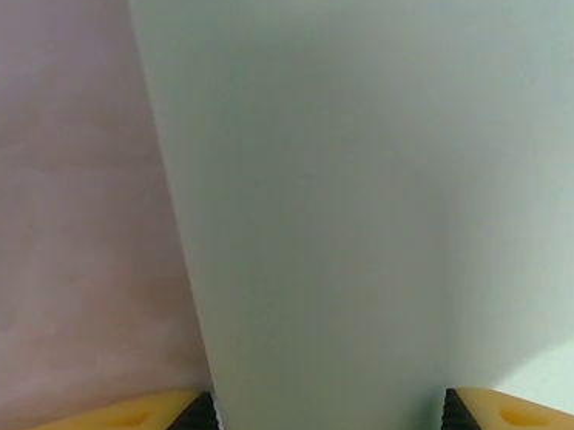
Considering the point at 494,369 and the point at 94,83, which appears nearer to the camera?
the point at 94,83

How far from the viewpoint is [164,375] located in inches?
3.54

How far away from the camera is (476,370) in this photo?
0.100 meters

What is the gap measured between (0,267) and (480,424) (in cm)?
6.5

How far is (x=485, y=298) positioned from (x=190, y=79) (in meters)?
0.057

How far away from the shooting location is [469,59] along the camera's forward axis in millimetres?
83

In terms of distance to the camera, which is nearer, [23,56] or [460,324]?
[23,56]

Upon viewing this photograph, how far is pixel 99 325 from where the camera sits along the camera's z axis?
8.5cm

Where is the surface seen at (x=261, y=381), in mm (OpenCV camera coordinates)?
(-4, 25, 91)

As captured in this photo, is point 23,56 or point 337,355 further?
point 337,355

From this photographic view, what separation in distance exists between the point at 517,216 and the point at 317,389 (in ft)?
0.134

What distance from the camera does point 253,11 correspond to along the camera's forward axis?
2.94 inches

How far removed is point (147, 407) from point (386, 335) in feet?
0.119

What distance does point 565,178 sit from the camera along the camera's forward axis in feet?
0.303

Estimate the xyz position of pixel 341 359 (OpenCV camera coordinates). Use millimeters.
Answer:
(8, 22, 93)

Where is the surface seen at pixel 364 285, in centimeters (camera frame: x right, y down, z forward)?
(1.2, 1.0, 9.0)

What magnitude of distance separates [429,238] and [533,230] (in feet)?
0.059

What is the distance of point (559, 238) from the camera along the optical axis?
0.315ft

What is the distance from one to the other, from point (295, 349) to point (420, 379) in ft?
0.074

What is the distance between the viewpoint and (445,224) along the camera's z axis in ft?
0.295

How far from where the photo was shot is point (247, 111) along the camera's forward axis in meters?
0.079
